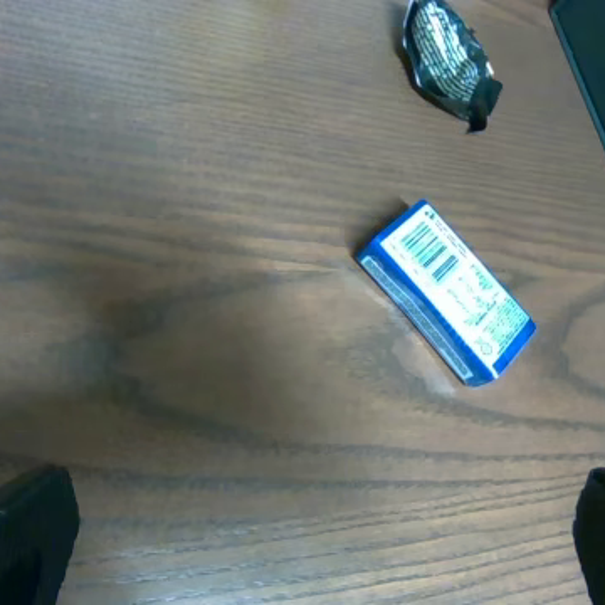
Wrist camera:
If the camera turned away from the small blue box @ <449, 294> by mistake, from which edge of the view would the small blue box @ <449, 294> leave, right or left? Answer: right
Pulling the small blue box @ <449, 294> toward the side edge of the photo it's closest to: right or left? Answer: right
